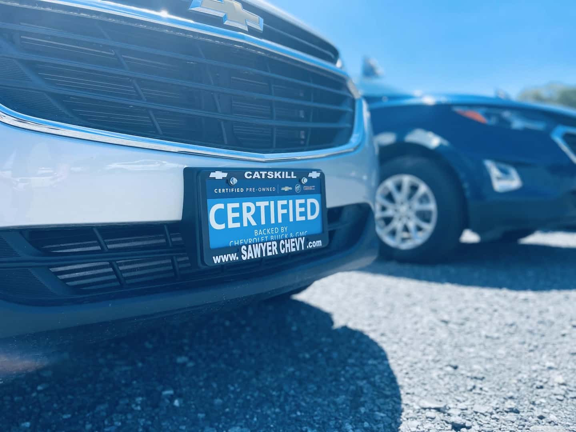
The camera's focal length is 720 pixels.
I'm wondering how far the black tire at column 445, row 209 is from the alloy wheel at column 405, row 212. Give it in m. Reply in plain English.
Looks like 0.28 m.
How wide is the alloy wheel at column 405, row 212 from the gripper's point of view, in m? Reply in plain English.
I'd say 0.48 m.
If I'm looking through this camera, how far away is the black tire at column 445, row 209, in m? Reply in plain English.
Depth: 4.41 m.
